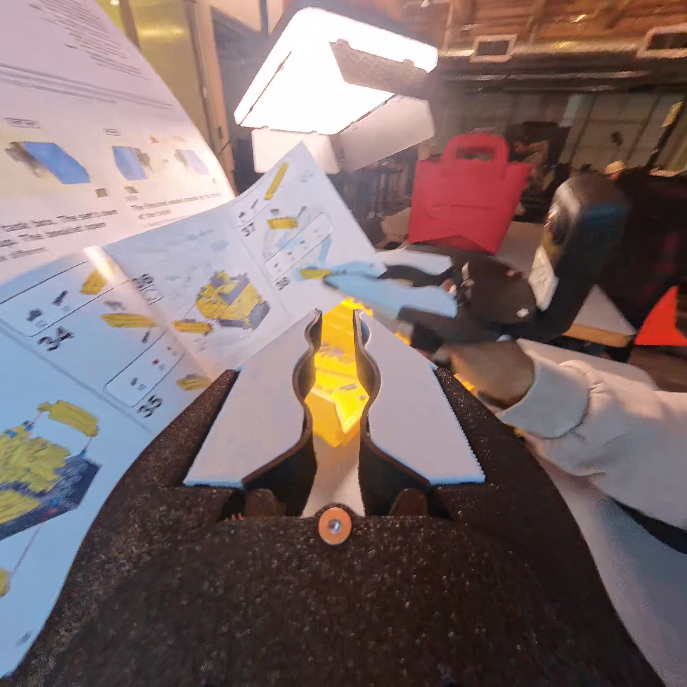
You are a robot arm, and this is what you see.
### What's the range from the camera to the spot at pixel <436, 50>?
38.6 centimetres

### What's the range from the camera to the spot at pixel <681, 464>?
24.0 centimetres

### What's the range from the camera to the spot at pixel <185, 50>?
347.5 centimetres

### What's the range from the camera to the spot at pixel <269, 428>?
7.5 centimetres

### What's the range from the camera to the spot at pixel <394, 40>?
34.7 centimetres

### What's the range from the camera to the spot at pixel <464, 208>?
91.2 centimetres

